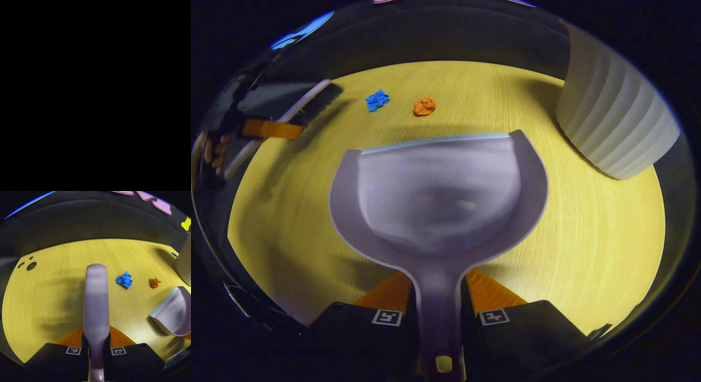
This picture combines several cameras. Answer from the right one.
Operator: Need depth of the surface at 532,245 from the camera. Report lengths in centimeters. A rough figure will do.
Robot: 15
Operator: What's the range from the camera to the surface at 460,233 (centimeters)? A rough figure will do.
Robot: 15
Operator: Work out how far the matching dustpan near 441,196 is from the camera's viewpoint. Report lengths in centimeters. A rough figure will do.
Robot: 17
